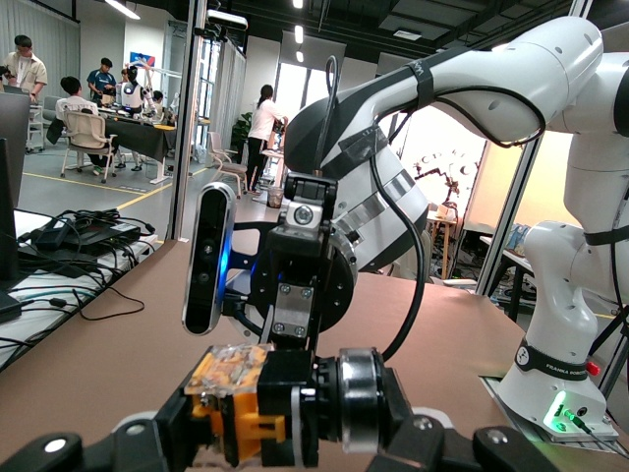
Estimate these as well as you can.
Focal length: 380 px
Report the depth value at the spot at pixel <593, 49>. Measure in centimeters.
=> about 42.5 cm
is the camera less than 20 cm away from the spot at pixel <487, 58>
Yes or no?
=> no
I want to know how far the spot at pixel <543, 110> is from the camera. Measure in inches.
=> about 16.6 in
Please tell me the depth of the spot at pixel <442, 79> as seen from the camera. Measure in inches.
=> about 16.4 in
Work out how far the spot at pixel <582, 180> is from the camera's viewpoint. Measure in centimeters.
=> about 58.2 cm
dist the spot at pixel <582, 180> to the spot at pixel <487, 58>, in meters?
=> about 0.295 m
